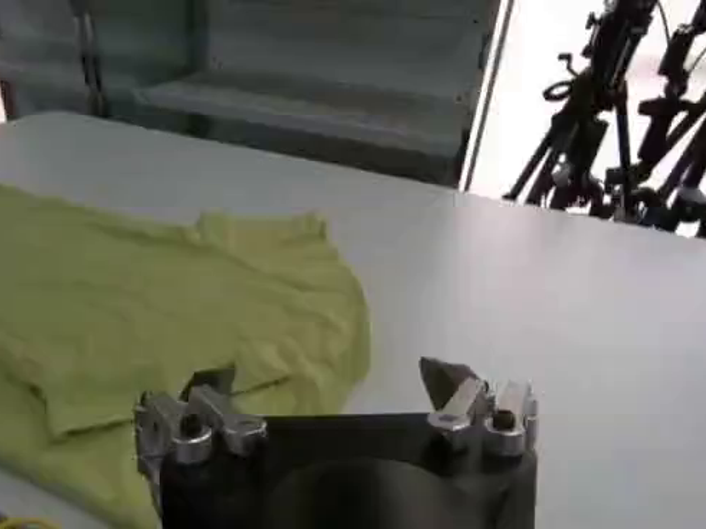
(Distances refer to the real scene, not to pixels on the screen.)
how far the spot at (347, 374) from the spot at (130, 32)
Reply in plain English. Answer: Straight-line distance, the spot at (347, 374) to the spot at (130, 32): 1618 millimeters.
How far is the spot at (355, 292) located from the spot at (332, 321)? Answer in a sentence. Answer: The direct distance between the spot at (355, 292) and the spot at (332, 321) works out to 51 millimeters.
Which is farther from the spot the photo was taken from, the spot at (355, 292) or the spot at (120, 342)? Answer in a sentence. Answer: Of the spot at (355, 292) and the spot at (120, 342), the one farther from the camera is the spot at (355, 292).
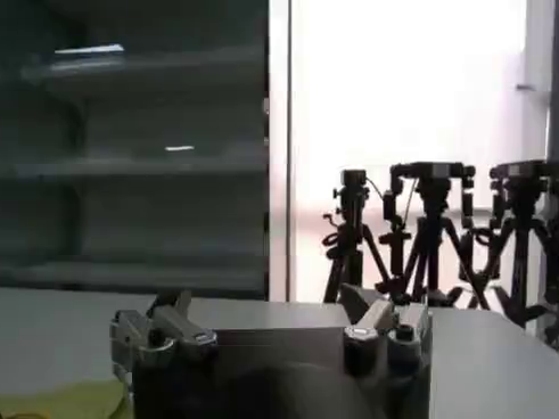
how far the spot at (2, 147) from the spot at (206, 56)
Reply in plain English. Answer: Straight-line distance, the spot at (2, 147) to the spot at (206, 56): 766 millimeters.
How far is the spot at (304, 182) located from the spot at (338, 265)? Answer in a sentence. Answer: The direct distance between the spot at (304, 182) and the spot at (338, 265) works out to 522 millimeters.
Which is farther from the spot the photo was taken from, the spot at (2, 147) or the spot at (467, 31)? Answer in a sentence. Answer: Of the spot at (2, 147) and the spot at (467, 31), the one farther from the camera is the spot at (467, 31).
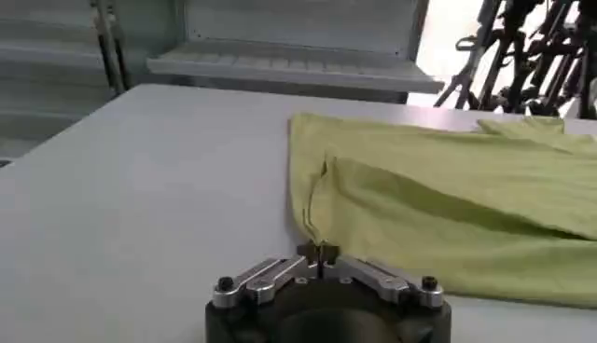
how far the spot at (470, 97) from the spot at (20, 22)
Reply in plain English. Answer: Straight-line distance, the spot at (470, 97) to the spot at (20, 22): 1733 millimeters.
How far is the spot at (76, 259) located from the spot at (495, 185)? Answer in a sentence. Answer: The direct distance between the spot at (76, 259) and the spot at (495, 185) works out to 382 millimeters.
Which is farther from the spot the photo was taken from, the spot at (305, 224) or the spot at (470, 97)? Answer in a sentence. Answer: Of the spot at (305, 224) and the spot at (470, 97), the one farther from the camera is the spot at (470, 97).
